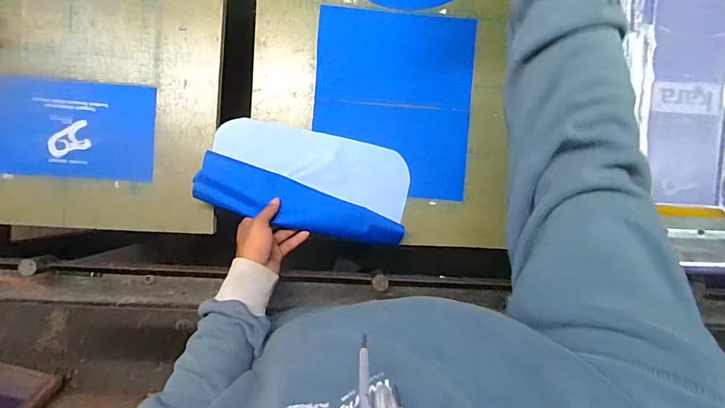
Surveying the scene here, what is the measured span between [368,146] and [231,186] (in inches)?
8.79

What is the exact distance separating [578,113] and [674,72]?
531 millimetres

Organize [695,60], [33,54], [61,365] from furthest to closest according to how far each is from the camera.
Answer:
[61,365] > [695,60] > [33,54]

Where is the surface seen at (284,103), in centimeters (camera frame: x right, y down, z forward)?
(-12.5, -16.0, 65.6)

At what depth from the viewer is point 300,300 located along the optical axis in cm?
68.5

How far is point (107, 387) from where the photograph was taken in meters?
1.33

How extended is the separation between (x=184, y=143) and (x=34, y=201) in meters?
0.24

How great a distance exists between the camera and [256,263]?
1.788ft

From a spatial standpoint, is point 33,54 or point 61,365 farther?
point 61,365

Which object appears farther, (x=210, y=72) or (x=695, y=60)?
(x=695, y=60)

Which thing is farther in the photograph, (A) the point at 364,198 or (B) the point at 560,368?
(A) the point at 364,198

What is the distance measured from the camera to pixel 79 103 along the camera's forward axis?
2.057 feet

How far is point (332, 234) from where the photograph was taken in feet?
2.08

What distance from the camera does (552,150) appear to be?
0.36 meters

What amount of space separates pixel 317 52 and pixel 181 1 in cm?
21.8

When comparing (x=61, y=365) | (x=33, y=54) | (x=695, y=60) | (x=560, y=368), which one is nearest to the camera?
(x=560, y=368)

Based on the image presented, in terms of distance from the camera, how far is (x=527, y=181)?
37.6cm

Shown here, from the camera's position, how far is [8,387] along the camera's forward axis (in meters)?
1.20

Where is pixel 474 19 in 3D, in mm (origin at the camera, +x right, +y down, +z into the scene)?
(181, -298, 671)

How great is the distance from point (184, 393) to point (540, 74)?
19.23 inches

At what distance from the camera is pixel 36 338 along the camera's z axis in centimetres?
133.6

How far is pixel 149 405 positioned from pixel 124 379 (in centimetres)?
115.7

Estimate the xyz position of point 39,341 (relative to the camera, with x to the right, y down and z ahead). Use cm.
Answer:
(-105.4, 44.9, 133.6)
